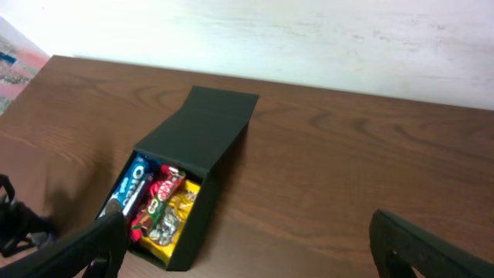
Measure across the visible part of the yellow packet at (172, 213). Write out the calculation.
Actual size ≈ 15.1 cm
Endpoints: (152, 253), (189, 181)
Size in pixels = √((189 − 152)² + (253 − 181)²) = 81 px
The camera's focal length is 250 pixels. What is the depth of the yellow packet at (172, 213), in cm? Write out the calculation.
Depth = focal length × actual size / size in pixels = 250 × 15.1 / 81 = 46.6 cm
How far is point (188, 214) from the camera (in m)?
0.45
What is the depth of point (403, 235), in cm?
7.5
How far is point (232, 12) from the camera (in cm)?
53.1
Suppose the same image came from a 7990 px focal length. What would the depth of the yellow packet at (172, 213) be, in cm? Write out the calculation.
Depth = focal length × actual size / size in pixels = 7990 × 15.1 / 81 = 1489.5 cm
